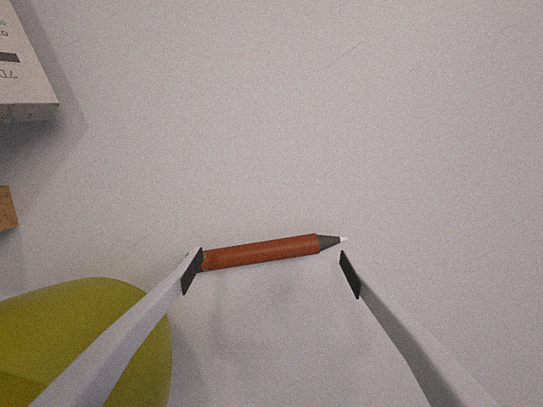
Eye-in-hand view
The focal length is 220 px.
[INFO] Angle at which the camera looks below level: 75 degrees
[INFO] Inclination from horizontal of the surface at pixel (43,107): 90 degrees
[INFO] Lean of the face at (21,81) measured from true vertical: 37 degrees
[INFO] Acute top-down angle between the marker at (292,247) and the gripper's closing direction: 10 degrees
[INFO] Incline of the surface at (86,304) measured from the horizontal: 76 degrees
